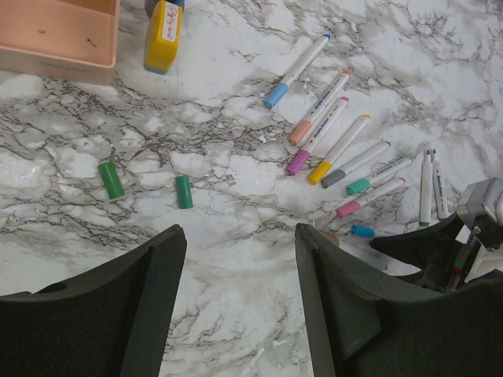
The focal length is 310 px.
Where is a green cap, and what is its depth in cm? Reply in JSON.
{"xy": [362, 184], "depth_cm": 38.3}
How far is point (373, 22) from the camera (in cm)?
40.8
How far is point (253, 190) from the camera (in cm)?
32.3
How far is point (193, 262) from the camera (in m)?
0.293
